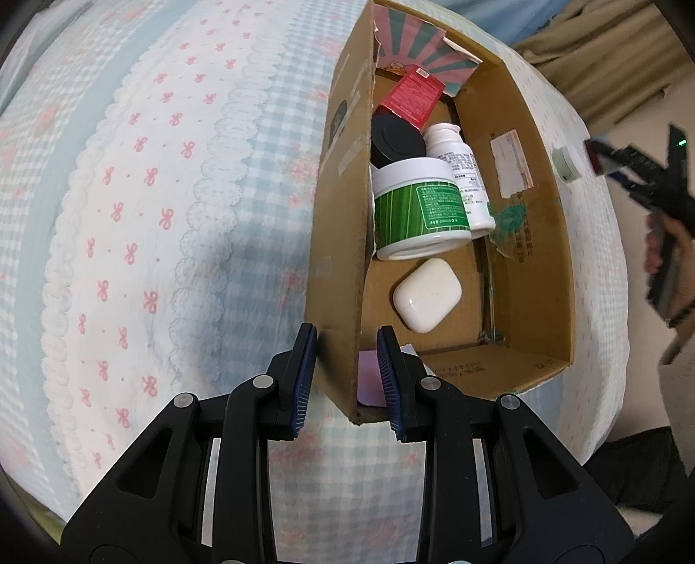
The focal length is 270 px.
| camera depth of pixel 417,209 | 161 millimetres. |
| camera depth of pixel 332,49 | 238 millimetres. |
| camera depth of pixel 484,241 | 244 millimetres. |
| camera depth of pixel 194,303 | 164 millimetres. |
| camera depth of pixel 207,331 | 164 millimetres. |
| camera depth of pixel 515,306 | 202 millimetres. |
